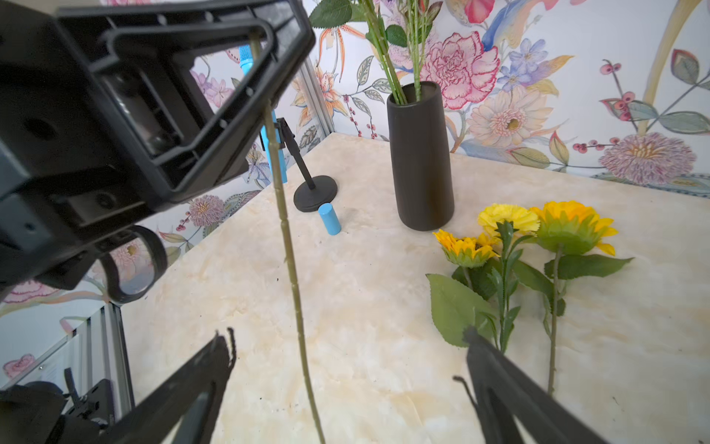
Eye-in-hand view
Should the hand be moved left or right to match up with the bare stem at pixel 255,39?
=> Left.
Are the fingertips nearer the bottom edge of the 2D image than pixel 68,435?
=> No.
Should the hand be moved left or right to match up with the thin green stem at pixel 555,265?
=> Right.
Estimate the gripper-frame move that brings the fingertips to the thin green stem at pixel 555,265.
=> 25.9 cm to the right; 10.5 cm down; 18.8 cm forward.
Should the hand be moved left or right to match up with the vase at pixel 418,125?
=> Right.
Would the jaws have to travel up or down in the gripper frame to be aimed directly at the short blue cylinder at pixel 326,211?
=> Down.
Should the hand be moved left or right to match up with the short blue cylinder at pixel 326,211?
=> Left.
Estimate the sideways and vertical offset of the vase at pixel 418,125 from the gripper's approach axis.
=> 8.9 cm to the right; 3.9 cm up.
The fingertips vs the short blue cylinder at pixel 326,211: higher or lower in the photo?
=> Lower.
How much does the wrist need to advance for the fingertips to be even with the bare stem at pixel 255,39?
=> 4.9 cm.
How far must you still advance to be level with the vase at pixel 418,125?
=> 27.0 cm.
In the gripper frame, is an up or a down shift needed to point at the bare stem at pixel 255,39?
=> Up.
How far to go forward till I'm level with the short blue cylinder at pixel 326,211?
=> 35.8 cm.
